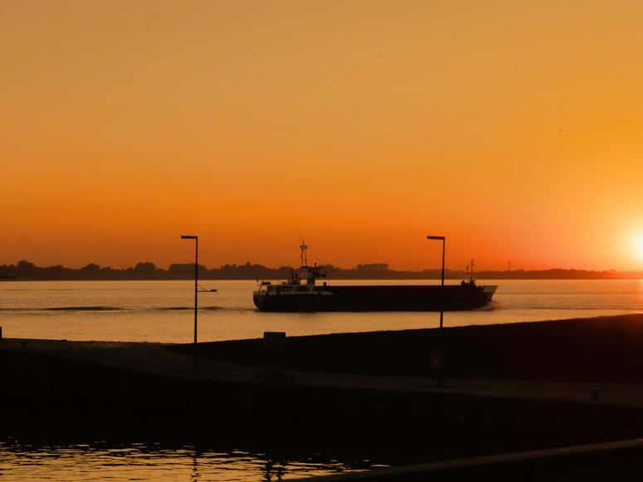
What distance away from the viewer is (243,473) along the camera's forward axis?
40.7 meters

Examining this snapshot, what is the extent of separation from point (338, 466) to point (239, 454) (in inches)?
199

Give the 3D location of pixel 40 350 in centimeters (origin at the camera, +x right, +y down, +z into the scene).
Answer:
(-1581, 621, 6429)

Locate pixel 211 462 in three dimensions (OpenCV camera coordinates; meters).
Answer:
(-4.17, 8.42, 43.08)

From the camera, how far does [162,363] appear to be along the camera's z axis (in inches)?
2372

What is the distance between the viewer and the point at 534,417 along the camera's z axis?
39596mm

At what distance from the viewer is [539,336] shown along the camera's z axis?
59.1 m

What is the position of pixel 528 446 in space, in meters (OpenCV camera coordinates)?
(6.80, 6.78, 37.45)

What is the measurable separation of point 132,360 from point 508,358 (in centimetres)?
1989

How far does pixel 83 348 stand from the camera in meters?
70.7

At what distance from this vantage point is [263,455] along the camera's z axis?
44323 mm

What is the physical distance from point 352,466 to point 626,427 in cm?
958

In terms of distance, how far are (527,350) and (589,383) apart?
805 cm

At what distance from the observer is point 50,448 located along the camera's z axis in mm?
47793

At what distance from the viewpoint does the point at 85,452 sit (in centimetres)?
4631

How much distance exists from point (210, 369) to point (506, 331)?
1573 centimetres

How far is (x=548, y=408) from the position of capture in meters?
39.3
